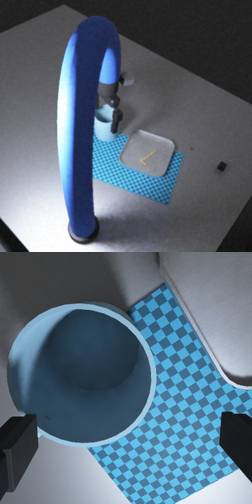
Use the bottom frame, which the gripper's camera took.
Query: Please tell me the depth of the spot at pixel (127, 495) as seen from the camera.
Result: 30 centimetres
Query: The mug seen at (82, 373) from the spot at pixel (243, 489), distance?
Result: 22 centimetres
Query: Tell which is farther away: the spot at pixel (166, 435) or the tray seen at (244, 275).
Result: the spot at pixel (166, 435)
